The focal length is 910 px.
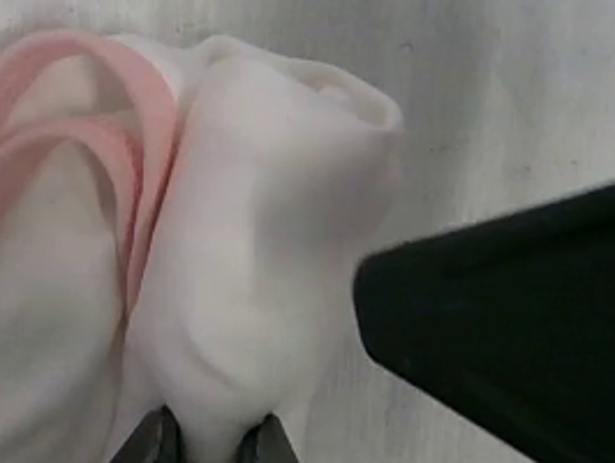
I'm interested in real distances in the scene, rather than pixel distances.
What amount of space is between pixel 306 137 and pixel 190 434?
4.7cm

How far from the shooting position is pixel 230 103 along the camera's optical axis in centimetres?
13.0

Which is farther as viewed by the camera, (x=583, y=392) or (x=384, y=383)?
(x=384, y=383)

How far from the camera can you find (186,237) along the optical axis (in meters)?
0.130

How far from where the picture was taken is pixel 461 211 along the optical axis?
7.94 inches

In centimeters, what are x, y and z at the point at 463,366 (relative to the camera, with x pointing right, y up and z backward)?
(1.7, -1.5, -10.1)

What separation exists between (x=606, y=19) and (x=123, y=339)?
0.460 ft

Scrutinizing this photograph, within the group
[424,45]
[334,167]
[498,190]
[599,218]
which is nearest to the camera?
[599,218]

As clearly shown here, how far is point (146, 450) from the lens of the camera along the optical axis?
11.7 centimetres

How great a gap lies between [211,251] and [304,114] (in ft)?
0.076

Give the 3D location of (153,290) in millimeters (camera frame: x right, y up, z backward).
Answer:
(-23, -9, -133)

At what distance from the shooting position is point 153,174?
0.134m

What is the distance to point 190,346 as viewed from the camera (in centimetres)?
13.1

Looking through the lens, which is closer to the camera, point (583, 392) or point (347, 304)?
point (583, 392)

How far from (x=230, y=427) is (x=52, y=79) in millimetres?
57

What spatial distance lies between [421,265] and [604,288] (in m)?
0.020

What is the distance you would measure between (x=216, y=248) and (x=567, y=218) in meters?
0.052

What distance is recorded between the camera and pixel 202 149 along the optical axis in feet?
0.429

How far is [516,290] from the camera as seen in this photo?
0.099 metres

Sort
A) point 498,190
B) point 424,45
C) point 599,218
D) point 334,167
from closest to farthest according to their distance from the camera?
1. point 599,218
2. point 334,167
3. point 424,45
4. point 498,190

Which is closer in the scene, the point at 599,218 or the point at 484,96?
the point at 599,218

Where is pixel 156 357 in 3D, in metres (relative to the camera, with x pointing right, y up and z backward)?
(-0.023, -0.019, -0.134)

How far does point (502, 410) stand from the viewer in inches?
3.89
